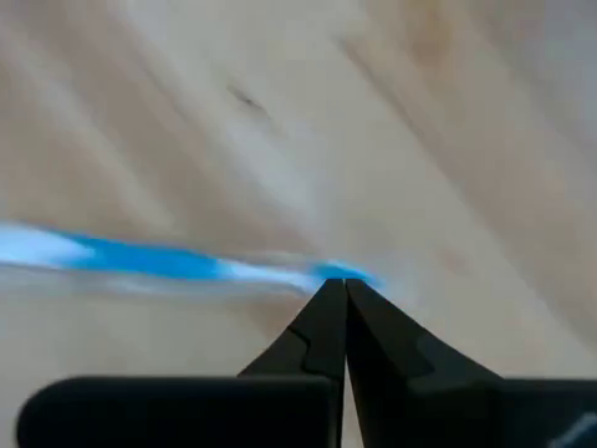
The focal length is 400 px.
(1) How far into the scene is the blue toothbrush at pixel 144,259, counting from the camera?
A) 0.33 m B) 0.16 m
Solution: B) 0.16 m
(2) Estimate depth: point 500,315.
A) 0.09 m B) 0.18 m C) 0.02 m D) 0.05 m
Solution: B) 0.18 m
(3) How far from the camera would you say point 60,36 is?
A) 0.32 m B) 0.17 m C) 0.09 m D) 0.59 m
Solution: B) 0.17 m
